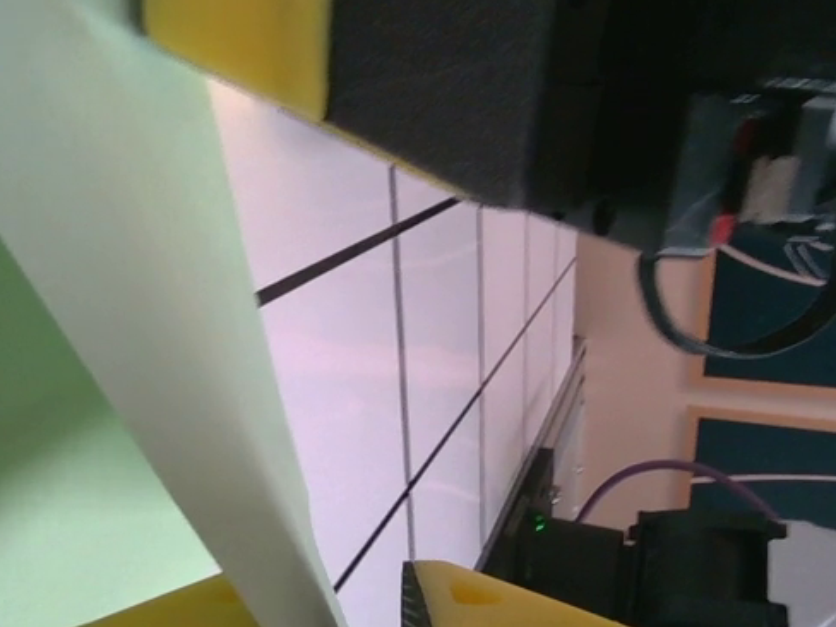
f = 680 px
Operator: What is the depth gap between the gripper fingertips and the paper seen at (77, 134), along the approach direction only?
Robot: ~4.1 cm
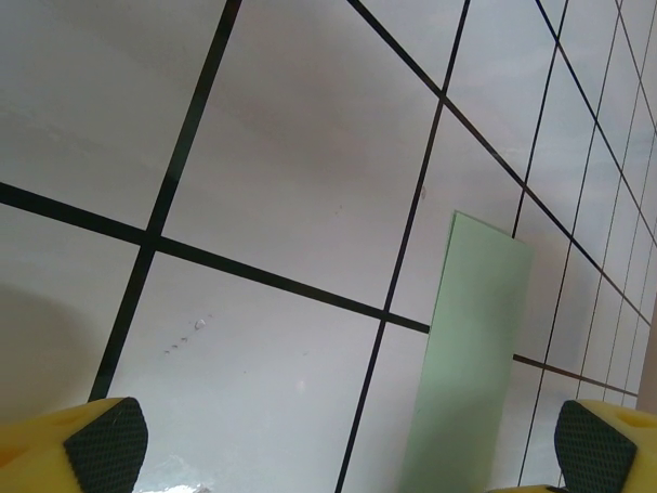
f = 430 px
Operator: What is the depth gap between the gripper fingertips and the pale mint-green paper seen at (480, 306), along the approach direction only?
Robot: ~13.2 cm
